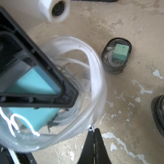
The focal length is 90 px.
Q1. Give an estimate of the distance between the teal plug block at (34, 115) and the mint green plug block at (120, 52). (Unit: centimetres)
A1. Approximately 25.4 centimetres.

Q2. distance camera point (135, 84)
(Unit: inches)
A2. Somewhere near 9.8 inches.

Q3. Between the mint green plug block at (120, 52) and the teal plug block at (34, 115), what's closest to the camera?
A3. The teal plug block, by the look of it.

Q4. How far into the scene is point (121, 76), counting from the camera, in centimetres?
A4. It's 26.3 centimetres away.

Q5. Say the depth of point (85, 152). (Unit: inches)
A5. It's roughly 2.5 inches from the lens.

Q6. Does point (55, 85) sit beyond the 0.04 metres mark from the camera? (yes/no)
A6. Yes.

